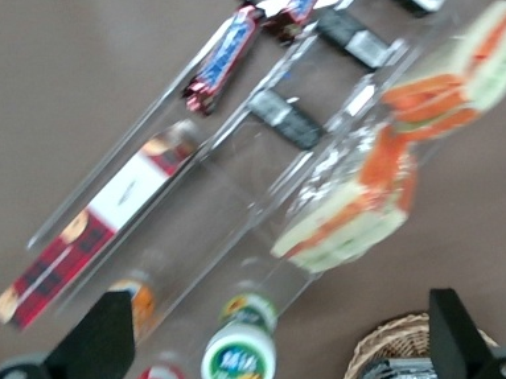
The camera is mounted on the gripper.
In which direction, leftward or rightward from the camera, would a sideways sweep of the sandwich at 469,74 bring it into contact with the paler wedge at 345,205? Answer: leftward
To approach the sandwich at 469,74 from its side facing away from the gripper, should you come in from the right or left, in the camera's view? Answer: right
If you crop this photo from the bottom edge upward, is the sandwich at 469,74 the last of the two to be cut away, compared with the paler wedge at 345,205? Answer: yes
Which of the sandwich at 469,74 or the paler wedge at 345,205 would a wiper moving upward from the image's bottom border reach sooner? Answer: the paler wedge
